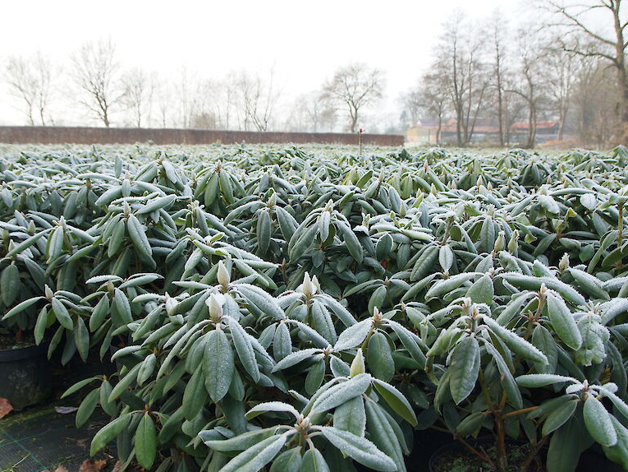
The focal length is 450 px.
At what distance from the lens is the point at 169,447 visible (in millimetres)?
1313

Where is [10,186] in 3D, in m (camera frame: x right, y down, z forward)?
(-1.86, -0.30, 2.79)

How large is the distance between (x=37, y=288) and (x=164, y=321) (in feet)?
4.14

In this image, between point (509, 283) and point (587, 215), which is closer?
point (509, 283)

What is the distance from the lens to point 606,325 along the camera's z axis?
1.21m

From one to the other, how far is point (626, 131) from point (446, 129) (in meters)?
25.2

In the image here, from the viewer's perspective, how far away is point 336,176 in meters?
3.01

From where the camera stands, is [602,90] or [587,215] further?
[602,90]

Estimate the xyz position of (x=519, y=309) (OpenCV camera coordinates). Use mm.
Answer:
(506, 181, 1120)

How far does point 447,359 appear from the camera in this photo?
99 cm

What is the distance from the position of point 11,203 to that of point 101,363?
1068mm

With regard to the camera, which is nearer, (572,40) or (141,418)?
(141,418)

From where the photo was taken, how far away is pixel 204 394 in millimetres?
982

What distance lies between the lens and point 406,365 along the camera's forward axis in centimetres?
119

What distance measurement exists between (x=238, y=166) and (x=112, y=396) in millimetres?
2581

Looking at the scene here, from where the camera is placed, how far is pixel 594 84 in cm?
2642

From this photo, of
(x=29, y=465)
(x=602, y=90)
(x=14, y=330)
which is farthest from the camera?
(x=602, y=90)

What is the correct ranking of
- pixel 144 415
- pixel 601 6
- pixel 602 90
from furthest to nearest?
pixel 602 90 → pixel 601 6 → pixel 144 415

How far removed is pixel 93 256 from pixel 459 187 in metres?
2.30

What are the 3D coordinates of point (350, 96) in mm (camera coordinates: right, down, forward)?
(3118, -11742, 38315)

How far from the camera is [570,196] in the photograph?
2.06 metres

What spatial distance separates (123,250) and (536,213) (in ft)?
5.77

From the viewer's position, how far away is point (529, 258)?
1867mm
